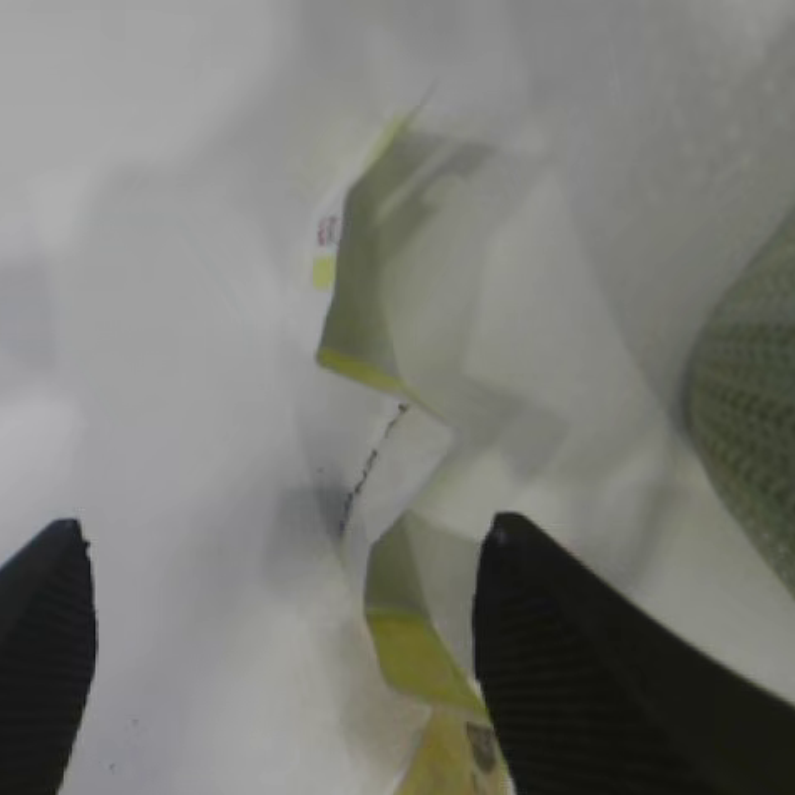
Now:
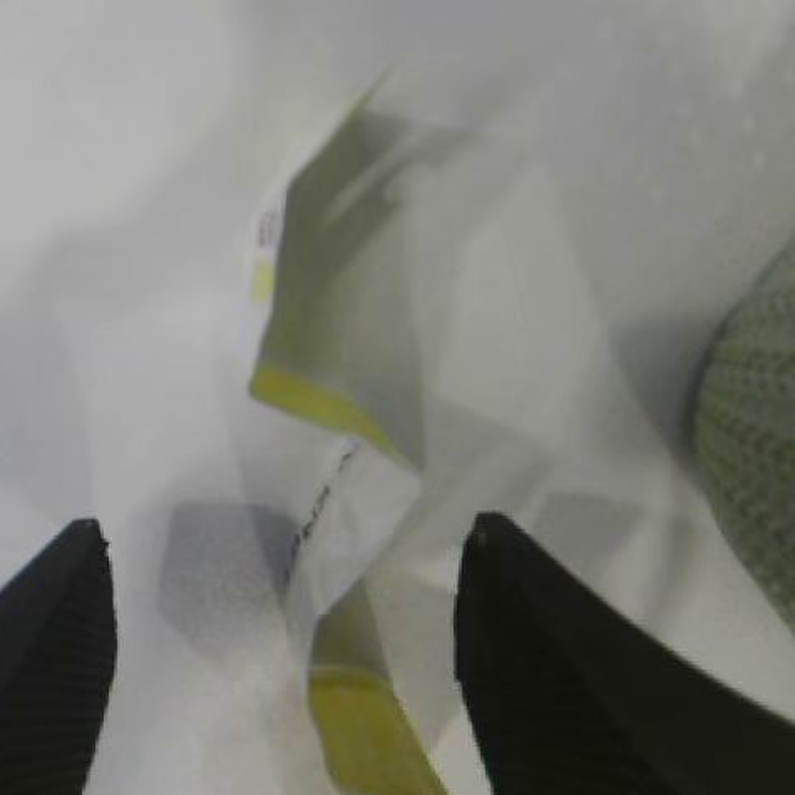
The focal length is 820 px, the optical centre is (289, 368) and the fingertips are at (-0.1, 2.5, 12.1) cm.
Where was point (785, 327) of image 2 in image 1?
[774, 303]
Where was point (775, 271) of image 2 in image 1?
[766, 256]
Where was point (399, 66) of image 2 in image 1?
[433, 92]
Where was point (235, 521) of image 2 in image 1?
[297, 480]
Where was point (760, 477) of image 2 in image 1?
[749, 436]
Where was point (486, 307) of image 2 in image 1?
[509, 294]
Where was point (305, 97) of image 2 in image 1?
[350, 115]
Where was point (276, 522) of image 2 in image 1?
[332, 481]
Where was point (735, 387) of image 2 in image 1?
[728, 359]
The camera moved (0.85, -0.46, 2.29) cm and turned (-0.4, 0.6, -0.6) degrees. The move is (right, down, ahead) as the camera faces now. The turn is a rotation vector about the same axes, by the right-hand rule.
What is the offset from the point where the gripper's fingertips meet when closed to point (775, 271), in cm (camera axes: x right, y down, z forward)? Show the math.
Same point in image 1: (766, 256)
Lens distortion: small, but the parallax is too slight for a reliable depth
Depth ≈ 13.4 cm
Right of the camera = (x − centre x) × depth ÷ focal length = (775 − 289) × 13.4 ÷ 820 = 7.9 cm
Down from the camera = (y − centre y) × depth ÷ focal length = (271 − 368) × 13.4 ÷ 820 = -1.6 cm
Offset = (right, down, depth) − fingertips = (7.9, -1.6, 13.4) − (-0.1, 2.5, 12.1) = (8.0, -4.1, 1.3) cm
Between the fingers? no
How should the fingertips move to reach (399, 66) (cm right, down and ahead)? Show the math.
Same point in image 1: (433, 92)
Lens distortion: small
Corrected for the turn = (433, 92) rotated by (0.4, -0.6, 0.6) degrees = (427, 88)
Disparity in x = 427 − 399 = 28 px
Pixels from centre = 427 − 289 = 138 px
Depth = (focal length × move right − pixels from centre × move ahead) ÷ disparity = (820 × 0.85 − 138 × 2.29) ÷ 28 = (697 − 316.02) ÷ 28 = 380.98 ÷ 28 = 13.6 cm
Right of the camera = (x − centre x) × depth ÷ focal length = (399 − 289) × 13.6 ÷ 820 = 1.8 cm
Down from the camera = (y − centre y) × depth ÷ focal length = (66 − 368) × 13.6 ÷ 820 = -5.0 cm
Offset = (right, down, depth) − fingertips = (1.8, -5.0, 13.6) − (-0.1, 2.5, 12.1) = (1.9, -7.5, 1.5) cm
Between the fingers? no
